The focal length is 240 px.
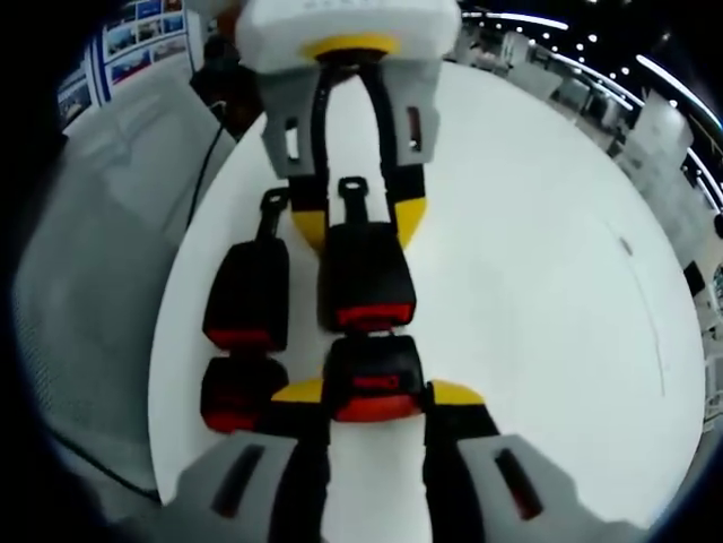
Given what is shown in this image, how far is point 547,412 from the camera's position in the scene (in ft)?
0.390

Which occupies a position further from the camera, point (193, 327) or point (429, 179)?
point (429, 179)

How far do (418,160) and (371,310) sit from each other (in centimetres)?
8.9

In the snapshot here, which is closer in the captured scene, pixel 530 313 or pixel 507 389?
pixel 507 389

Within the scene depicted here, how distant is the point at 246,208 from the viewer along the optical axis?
0.685ft

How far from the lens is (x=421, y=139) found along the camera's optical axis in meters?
0.114

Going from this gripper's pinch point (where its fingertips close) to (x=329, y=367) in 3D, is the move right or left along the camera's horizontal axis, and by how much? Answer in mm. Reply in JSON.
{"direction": "left", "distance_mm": 26}

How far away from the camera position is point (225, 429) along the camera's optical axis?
0.313 feet

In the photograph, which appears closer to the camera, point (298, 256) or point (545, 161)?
point (298, 256)

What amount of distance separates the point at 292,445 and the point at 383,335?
94 millimetres

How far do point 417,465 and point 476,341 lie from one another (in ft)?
0.300

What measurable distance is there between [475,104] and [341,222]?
20.22 inches

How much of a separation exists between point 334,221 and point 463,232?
4.46 inches

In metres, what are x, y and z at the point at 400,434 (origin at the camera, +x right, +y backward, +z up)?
(0.019, -0.119, -0.092)

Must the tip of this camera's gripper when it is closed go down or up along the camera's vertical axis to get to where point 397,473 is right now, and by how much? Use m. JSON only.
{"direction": "down", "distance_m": 0.053}

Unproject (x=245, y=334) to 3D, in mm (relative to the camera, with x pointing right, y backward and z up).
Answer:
(-69, -119, -31)

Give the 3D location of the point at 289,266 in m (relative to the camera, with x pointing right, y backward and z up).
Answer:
(-0.060, -0.175, 0.009)

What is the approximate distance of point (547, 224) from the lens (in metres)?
0.214

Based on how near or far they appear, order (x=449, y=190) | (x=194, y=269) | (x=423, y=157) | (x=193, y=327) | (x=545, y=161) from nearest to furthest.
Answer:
(x=423, y=157)
(x=193, y=327)
(x=194, y=269)
(x=449, y=190)
(x=545, y=161)

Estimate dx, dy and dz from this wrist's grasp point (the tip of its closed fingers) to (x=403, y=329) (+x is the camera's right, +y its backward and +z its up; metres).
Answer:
(0.019, -0.028, 0.028)

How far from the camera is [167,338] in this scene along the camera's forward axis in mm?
138

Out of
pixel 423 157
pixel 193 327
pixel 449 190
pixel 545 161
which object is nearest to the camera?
pixel 423 157

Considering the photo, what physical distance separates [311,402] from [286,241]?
0.452 ft

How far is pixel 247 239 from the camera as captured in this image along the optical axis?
0.189 metres

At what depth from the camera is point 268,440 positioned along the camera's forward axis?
2.22 inches

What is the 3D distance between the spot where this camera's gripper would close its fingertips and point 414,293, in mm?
58

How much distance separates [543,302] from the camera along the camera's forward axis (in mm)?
165
